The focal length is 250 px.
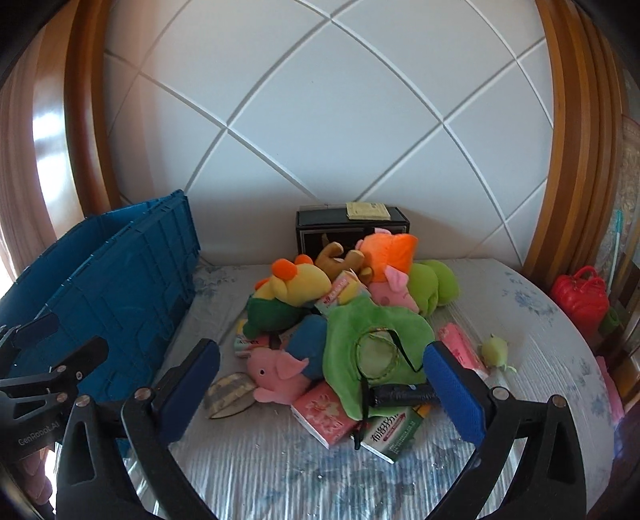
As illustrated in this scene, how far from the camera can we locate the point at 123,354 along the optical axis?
287 millimetres

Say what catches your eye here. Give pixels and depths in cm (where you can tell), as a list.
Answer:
- flat striped packet [230, 396]: 35.3 cm
- small green plush [496, 350]: 39.1 cm
- red bag [582, 296]

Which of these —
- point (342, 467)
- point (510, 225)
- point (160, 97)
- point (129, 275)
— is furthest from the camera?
point (510, 225)

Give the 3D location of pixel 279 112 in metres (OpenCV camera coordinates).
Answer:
(-0.106, -0.419, 0.547)

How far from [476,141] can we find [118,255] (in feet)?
3.00

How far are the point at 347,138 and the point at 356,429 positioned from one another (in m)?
0.66

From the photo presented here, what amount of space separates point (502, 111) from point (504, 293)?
577 mm

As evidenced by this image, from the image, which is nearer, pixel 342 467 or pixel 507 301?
pixel 342 467

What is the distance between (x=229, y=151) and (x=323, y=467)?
76.3 centimetres

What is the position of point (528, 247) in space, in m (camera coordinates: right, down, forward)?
(0.864, -0.096, 0.744)

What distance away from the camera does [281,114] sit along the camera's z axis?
55.1 cm

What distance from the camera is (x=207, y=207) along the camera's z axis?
2.301 feet

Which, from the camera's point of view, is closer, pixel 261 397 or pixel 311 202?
pixel 261 397

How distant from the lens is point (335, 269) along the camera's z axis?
47.3 cm

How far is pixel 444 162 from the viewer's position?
1.979 ft

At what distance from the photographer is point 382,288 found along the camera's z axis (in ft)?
1.53

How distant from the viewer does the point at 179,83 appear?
46.9 centimetres

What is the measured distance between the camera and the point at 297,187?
0.67 m
